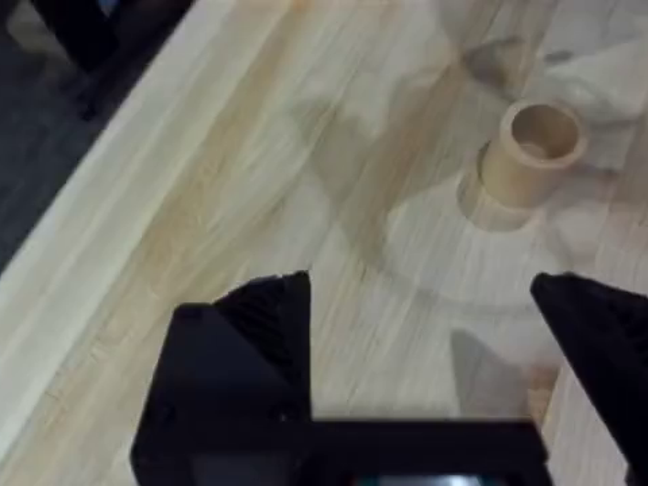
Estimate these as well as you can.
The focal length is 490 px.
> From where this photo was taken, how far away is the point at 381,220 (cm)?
38.3
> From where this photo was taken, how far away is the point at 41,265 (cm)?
38.6
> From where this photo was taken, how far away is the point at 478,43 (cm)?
43.9
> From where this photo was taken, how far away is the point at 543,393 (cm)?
32.9
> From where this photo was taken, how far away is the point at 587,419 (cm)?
32.1
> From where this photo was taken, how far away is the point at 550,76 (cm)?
42.2
